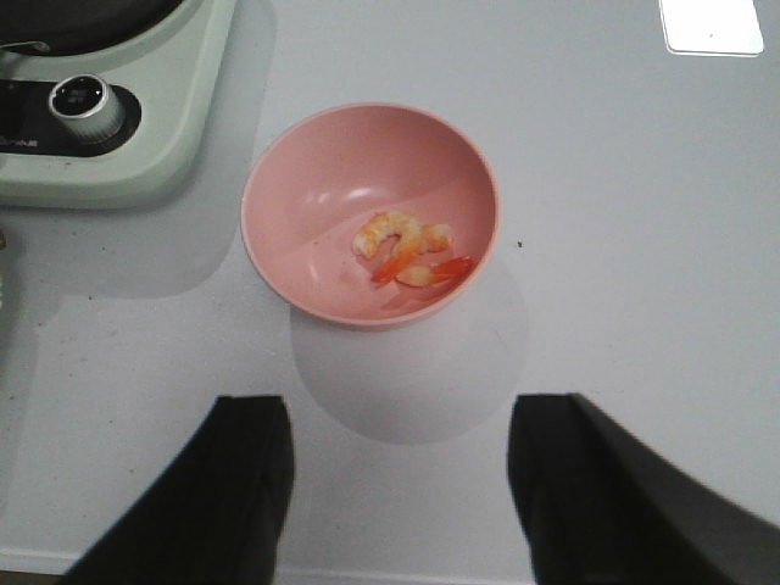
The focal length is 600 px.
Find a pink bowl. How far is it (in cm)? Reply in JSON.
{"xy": [356, 161], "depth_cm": 35.9}
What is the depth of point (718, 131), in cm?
40.0
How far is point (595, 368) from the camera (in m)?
0.333
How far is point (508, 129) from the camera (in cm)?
40.5
